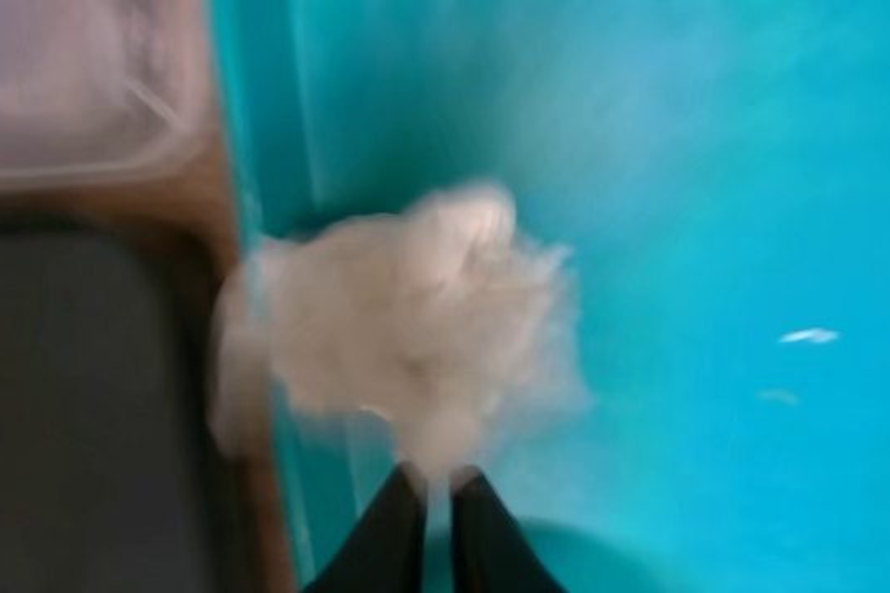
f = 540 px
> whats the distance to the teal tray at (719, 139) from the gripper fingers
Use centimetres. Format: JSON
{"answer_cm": 10.5}
